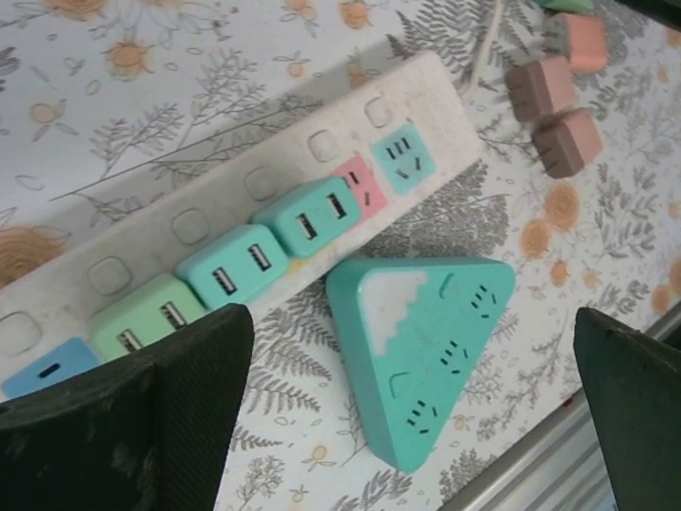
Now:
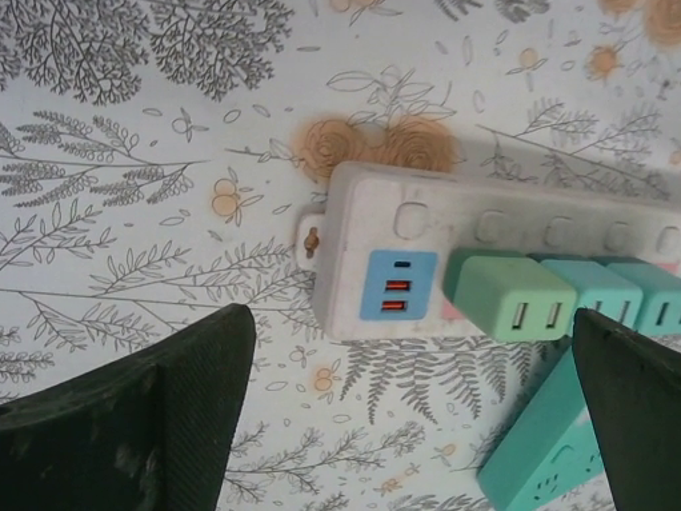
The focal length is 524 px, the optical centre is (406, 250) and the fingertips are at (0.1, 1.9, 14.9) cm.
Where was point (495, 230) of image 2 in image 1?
[115, 276]
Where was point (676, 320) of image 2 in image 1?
[333, 219]
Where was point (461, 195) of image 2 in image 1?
[48, 276]
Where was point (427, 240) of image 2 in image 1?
[53, 335]
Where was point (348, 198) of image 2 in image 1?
out of view
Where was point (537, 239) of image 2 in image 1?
[175, 248]
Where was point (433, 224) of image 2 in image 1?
[44, 318]
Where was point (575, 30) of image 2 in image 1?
[67, 56]
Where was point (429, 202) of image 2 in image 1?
[18, 306]
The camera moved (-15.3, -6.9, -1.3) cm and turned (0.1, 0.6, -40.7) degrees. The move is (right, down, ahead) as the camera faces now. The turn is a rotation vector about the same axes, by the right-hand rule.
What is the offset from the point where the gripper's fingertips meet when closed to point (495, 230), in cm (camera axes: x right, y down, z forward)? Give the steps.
In image 1: (115, 276)
Lens distortion: small
With the camera's turn undone = (115, 276) rotated by (-0.1, -0.6, 40.7) degrees = (162, 78)
Parallax in x = 162 - 495 = -333 px
Pixels from centre = 162 - 406 = -244 px
Depth = (focal length × move right - pixels from centre × move ahead) / parallax = (524 × (-15.3) - (-244) × (-1.3)) / (-333) = (-8017.2 - 317.2) / (-333) = -8334.4 / (-333) = 25.0 cm
Right of the camera = (x - centre x) × depth / focal length = (495 - 406) × 25.0 / 524 = 4.2 cm
Down from the camera = (y - centre y) × depth / focal length = (230 - 250) × 25.0 / 524 = -1.0 cm
Offset = (right, down, depth) - fingertips = (4.2, -1.0, 25.0) - (0.1, 1.9, 14.9) = (4.1, -2.9, 10.1) cm
Between the fingers? no
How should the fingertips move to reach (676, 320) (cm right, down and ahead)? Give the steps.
In image 1: (333, 219)
Lens distortion: small
With the camera's turn undone = (333, 219) rotated by (-0.1, -0.6, 40.7) degrees = (365, 178)
Parallax in x = 365 - 676 = -311 px
Pixels from centre = 365 - 406 = -41 px
Depth = (focal length × move right - pixels from centre × move ahead) / parallax = (524 × (-15.3) - (-41) × (-1.3)) / (-311) = (-8017.2 - 53.3) / (-311) = -8070.5 / (-311) = 26.0 cm
Right of the camera ≈ 13.6 cm
Down from the camera ≈ 3.5 cm
Offset = (right, down, depth) - fingertips = (13.6, 3.5, 26.0) - (0.1, 1.9, 14.9) = (13.5, 1.6, 11.1) cm
Between the fingers? no
